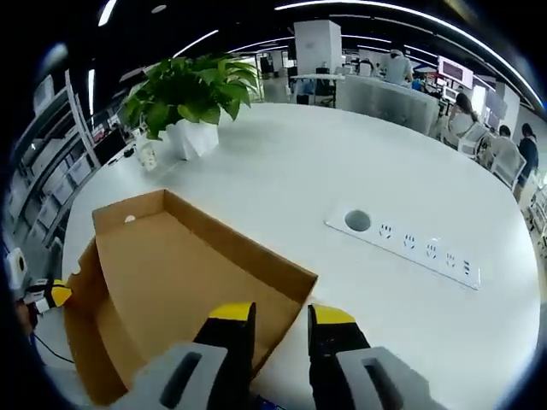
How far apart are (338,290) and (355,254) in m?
0.06

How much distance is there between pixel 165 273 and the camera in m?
0.18

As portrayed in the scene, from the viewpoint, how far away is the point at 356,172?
0.34m

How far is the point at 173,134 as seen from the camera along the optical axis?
14.72 inches

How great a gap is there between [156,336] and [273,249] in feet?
0.58

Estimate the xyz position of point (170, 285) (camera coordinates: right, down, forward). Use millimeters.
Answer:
(-126, 74, 166)

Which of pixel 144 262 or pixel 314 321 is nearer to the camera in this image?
pixel 314 321

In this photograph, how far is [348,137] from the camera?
0.45m

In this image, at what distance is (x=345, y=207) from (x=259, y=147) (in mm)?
286

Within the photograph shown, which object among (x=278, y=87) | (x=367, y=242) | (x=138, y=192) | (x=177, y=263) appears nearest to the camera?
(x=177, y=263)

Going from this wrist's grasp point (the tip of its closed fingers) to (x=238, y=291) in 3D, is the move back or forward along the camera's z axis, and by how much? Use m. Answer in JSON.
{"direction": "forward", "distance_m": 0.050}

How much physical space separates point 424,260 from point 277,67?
242.93 inches

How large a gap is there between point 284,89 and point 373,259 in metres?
5.43

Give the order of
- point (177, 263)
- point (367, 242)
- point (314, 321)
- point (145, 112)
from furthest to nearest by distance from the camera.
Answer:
point (145, 112) > point (367, 242) > point (177, 263) > point (314, 321)

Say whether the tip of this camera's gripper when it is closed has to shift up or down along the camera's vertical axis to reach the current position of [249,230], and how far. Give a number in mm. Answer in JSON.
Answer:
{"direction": "up", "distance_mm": 41}

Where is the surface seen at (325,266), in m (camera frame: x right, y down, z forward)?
(0.053, 0.057, 0.214)

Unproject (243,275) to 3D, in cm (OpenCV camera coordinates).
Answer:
(-4.5, 6.4, 19.9)

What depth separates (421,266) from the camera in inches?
7.51

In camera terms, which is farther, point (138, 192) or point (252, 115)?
point (252, 115)

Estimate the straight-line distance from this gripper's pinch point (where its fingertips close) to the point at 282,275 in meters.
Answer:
0.05

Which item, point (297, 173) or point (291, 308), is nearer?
point (291, 308)

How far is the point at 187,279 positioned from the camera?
0.18 m

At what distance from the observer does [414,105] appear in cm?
48.7

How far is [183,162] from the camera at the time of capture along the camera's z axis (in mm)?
448

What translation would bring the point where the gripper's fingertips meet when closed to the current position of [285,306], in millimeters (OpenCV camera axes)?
(-8, 33, 44)

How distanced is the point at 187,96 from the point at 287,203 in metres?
0.34

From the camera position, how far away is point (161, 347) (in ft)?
0.34
